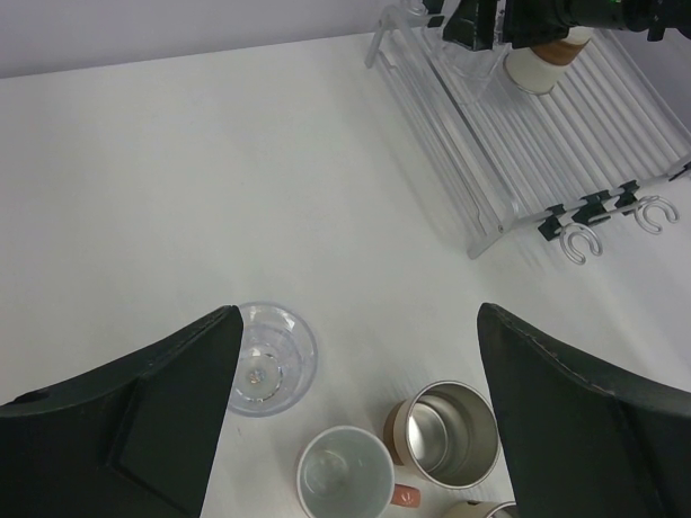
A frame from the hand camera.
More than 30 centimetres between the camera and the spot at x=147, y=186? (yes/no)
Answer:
Yes.
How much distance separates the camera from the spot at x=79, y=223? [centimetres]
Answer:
From the viewpoint of this photo, the spot at x=79, y=223 is 42.2 centimetres away.
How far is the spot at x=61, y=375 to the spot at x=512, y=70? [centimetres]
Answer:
distance from the spot at x=61, y=375 to the spot at x=512, y=70 is roughly 60.0 centimetres
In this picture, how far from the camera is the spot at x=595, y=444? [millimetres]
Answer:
The z-distance from the camera to the spot at x=595, y=444 is 73 millimetres.
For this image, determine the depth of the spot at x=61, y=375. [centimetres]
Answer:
Looking through the camera, the spot at x=61, y=375 is about 36.7 centimetres away.
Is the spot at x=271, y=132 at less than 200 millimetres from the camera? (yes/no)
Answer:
No.
